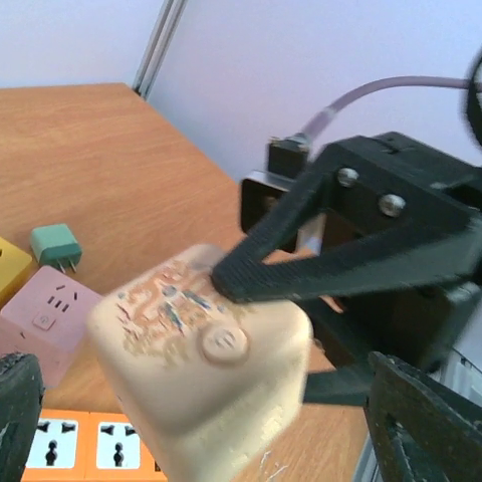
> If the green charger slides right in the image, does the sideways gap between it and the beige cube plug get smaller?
Yes.
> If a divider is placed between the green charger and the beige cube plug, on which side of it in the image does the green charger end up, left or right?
Left.
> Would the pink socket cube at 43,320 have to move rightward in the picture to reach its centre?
Yes.
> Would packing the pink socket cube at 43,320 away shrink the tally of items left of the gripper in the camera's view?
Yes.
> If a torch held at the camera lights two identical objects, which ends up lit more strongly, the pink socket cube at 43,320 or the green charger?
The pink socket cube.
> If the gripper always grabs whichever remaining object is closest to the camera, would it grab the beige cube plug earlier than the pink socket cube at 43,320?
Yes.
